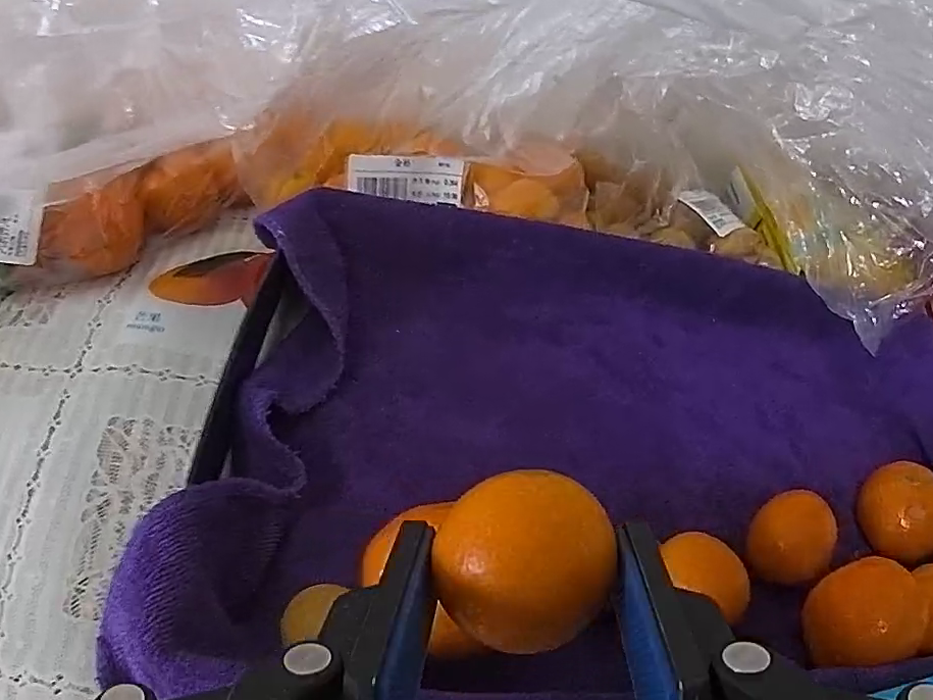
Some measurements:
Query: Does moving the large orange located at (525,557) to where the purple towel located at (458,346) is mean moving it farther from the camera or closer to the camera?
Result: farther
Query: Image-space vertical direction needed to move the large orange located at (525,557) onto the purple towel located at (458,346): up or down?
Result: up
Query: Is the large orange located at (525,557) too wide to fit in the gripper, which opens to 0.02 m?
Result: Yes
